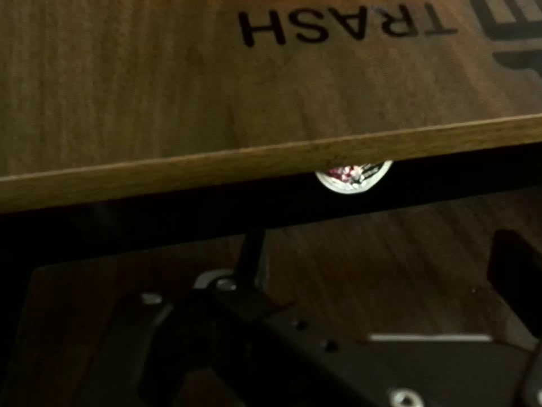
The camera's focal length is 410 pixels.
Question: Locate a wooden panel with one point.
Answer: column 134, row 130

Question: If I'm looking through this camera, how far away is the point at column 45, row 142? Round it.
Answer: 12 centimeters

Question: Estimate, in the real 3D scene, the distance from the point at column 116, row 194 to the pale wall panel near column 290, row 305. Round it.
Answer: No pale wall panel in view

